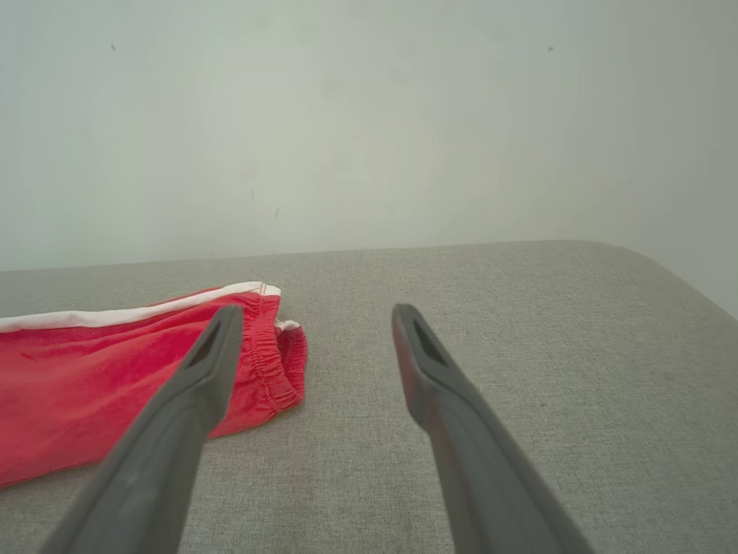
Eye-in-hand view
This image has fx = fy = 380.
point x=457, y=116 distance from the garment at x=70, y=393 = 51.7 centimeters.
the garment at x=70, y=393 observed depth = 19.3 centimeters.
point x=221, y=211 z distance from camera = 56.5 centimeters.
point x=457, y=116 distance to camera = 51.9 centimeters.
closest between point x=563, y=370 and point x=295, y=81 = Point x=563, y=370.
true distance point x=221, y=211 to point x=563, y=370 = 49.4 centimeters.
